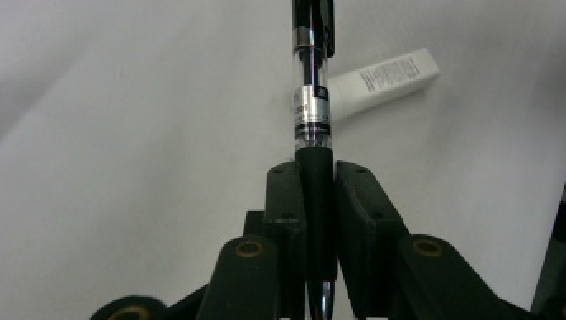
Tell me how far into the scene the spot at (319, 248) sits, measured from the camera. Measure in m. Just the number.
0.09
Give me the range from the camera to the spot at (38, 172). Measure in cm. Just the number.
18
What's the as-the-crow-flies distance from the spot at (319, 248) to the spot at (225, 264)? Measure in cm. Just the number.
3
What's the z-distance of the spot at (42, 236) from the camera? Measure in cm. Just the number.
17
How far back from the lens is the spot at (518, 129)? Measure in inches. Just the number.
9
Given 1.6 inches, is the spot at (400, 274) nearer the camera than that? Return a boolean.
False
